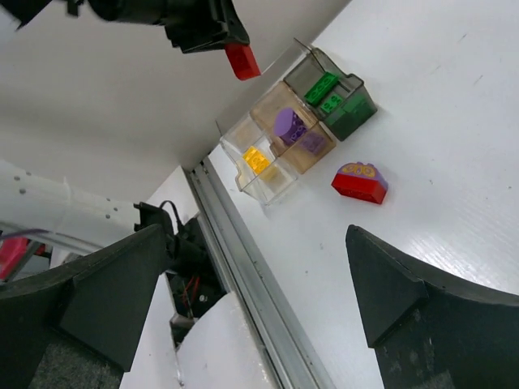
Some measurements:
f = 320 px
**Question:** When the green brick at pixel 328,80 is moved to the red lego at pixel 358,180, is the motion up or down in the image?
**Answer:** down

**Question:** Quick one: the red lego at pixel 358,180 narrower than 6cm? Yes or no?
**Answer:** Yes.

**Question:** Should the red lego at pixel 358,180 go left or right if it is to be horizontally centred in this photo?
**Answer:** left

